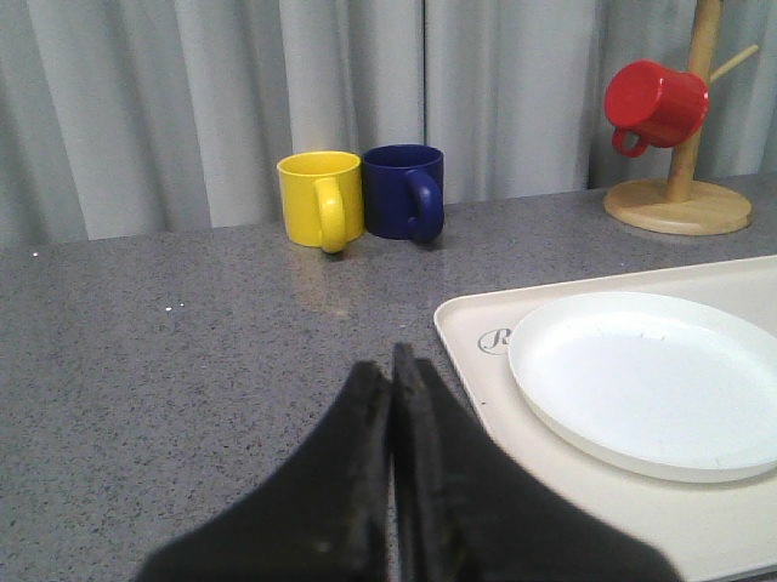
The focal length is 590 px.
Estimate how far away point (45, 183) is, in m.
0.680
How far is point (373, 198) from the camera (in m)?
0.630
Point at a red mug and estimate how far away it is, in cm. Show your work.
Position in the image: (653, 102)
Opposite edges: (643, 59), (668, 145)
Size in pixels = √((668 - 643)² + (145 - 59)²) = 90 px
Real size ≈ 8.8 cm
Distance = focal length · real size / size in pixels = 590 · 8.8 / 90 = 57.7 cm
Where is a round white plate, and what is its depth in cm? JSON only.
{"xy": [657, 384], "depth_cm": 39.8}
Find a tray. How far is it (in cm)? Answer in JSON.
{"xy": [716, 530], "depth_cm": 29.8}
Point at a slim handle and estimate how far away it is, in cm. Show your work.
Position in the image: (328, 190)
Opposite edges: (327, 177), (335, 251)
Size in pixels = √((335 - 327)² + (251 - 177)²) = 74 px
Real size ≈ 7.3 cm
Distance = focal length · real size / size in pixels = 590 · 7.3 / 74 = 58.2 cm
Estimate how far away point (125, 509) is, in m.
0.330
